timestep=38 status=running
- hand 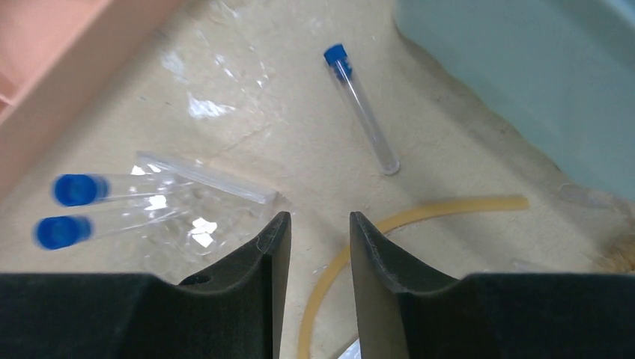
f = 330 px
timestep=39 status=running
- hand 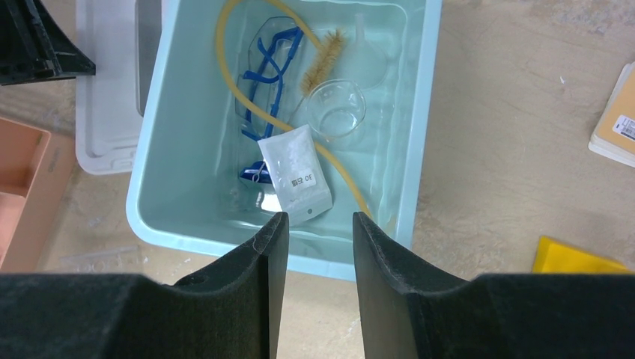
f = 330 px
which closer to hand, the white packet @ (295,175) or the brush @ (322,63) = The white packet.
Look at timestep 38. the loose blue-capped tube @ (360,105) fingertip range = 3.5 in.
